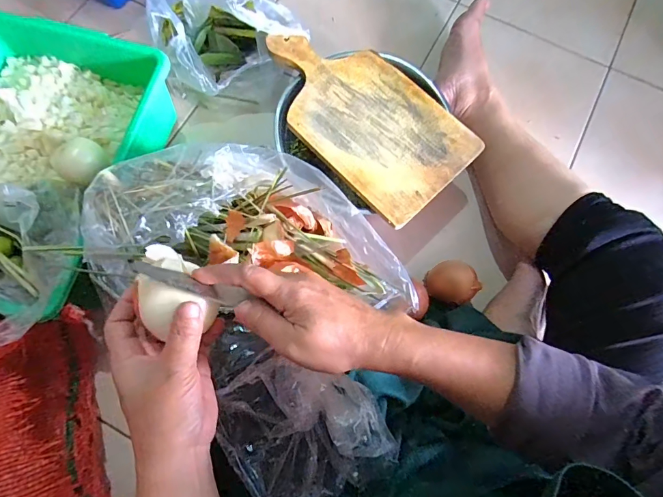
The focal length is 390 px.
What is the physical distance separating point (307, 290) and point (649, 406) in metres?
0.235

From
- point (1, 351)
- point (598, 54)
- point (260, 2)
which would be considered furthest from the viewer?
point (598, 54)

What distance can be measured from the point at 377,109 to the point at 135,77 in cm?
36.6

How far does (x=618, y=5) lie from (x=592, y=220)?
1.780 ft

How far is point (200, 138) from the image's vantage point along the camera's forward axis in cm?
59.8

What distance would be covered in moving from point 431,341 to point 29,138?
1.955 feet

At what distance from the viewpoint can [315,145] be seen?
0.530 meters

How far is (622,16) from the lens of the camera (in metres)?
0.725

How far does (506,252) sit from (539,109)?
275 millimetres

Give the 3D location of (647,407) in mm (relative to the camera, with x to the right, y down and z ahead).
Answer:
(202, 101, 247)

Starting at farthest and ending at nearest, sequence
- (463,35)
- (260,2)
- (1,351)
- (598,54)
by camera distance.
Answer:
(598,54) > (463,35) > (260,2) > (1,351)

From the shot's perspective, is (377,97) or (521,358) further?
(377,97)

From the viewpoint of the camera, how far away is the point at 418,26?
700 mm

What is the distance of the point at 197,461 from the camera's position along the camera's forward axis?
279mm

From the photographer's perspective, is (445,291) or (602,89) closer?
(445,291)

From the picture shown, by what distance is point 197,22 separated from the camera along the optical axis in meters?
0.610

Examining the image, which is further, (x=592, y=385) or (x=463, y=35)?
(x=463, y=35)

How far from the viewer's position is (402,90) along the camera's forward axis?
55.6cm

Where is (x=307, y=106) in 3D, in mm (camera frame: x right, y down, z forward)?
(-34, -200, 545)

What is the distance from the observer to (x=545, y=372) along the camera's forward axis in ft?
0.897

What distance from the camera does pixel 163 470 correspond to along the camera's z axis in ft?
0.859

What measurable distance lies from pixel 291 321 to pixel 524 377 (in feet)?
0.552

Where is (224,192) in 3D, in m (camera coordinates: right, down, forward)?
(-0.107, -0.057, 0.387)
